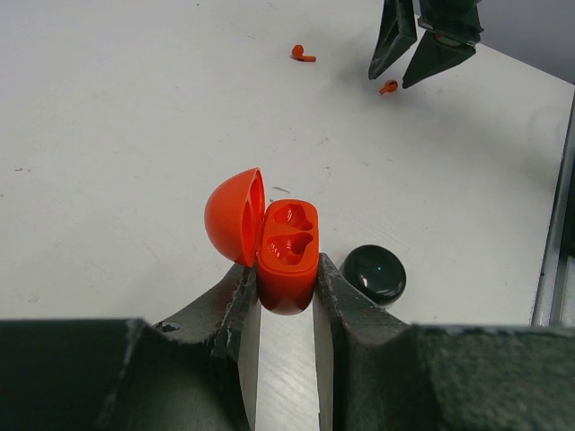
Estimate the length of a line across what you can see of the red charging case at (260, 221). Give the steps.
Real span ≈ 4.6 cm
Opposite edges: (226, 181), (313, 285)
Apparent span = √((313 - 226)² + (285 - 181)²) = 136 px
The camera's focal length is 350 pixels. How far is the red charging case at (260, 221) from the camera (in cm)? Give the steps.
Depth = focal length × real span / apparent span = 350 × 4.6 / 136 = 11.8 cm
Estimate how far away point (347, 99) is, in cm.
41.9
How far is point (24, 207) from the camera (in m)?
0.266
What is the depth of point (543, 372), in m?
0.031
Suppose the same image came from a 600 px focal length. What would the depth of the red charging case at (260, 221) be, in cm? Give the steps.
Depth = focal length × real span / apparent span = 600 × 4.6 / 136 = 20.3 cm
